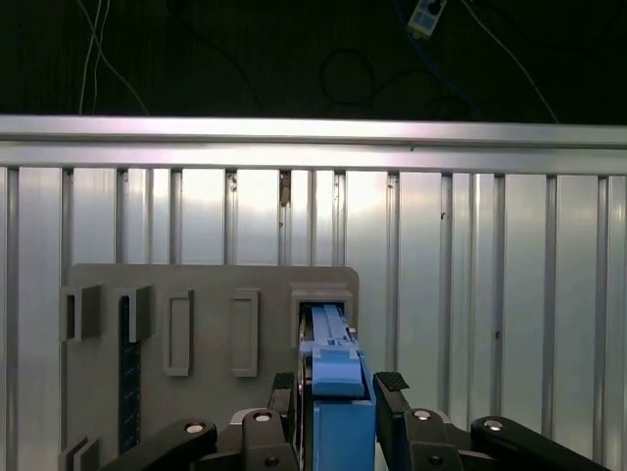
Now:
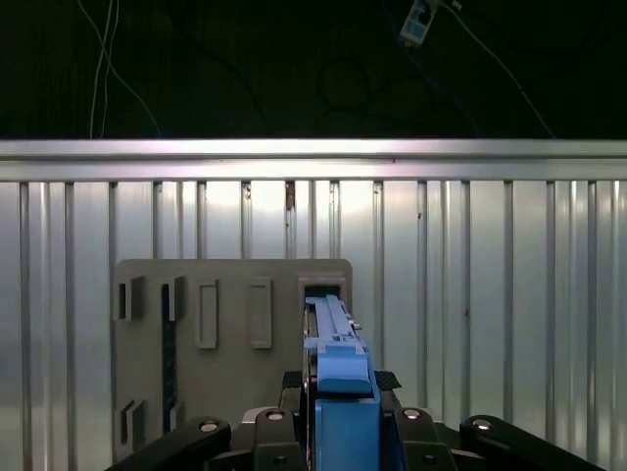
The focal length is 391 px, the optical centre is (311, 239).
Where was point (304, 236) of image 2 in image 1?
[301, 239]
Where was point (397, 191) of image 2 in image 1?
[416, 185]
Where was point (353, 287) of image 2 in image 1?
[359, 301]
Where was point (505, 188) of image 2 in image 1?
[547, 184]
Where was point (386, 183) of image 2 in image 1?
[403, 174]
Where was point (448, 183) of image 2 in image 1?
[478, 176]
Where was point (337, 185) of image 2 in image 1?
[343, 177]
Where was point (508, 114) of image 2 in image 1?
[521, 111]
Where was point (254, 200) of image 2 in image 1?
[240, 193]
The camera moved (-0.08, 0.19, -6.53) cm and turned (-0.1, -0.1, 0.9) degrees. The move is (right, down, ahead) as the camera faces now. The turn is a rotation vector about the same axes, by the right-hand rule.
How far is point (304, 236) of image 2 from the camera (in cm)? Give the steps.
Same point in image 1: (301, 239)
Lens distortion: small
With the camera's turn undone = (301, 239) rotated by (0.1, 0.1, -0.9) degrees = (302, 238)
Disparity in x = 302 − 304 = -2 px, too small to triangulate
Depth ≈ 35.1 cm
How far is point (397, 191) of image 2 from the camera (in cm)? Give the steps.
Same point in image 1: (416, 185)
Lens distortion: small
With the camera's turn undone = (416, 185) rotated by (0.1, 0.1, -0.9) degrees = (416, 183)
Disparity in x = 416 − 397 = 19 px
Pixels from centre = 416 − 311 = 105 px
Depth = (focal length × move right − pixels from centre × move ahead) / disparity = (391 × (-0.08) − 105 × (-6.53)) / 19 = (-31.28 − (-685.65)) / 19 = 654.37 / 19 = 34.4 cm
